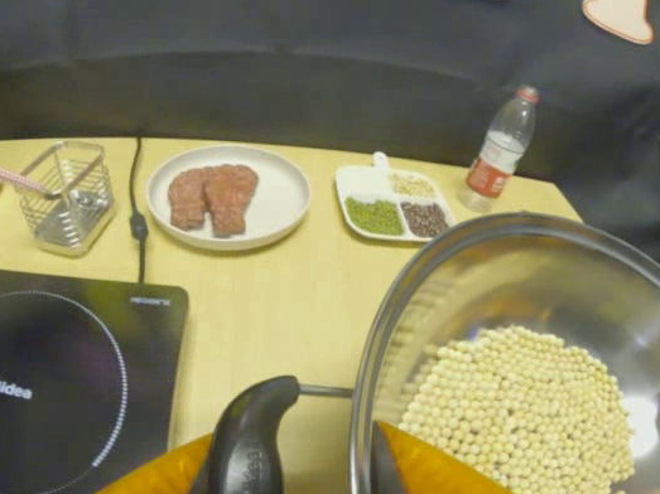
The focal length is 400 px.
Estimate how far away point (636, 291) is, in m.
0.197
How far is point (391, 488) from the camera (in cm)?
9.2
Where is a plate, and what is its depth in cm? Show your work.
Pixel: (282, 198)
Edges: (147, 197), (311, 197)
Span in pixels = 311 - 147 = 164 px
Physical span ≈ 16.6 cm
Distance from the camera = focal length · physical span / span in pixels = 400 · 16.6 / 164 = 40.5 cm
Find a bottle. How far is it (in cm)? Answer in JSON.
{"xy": [511, 129], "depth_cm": 42.2}
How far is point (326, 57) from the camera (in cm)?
47.8
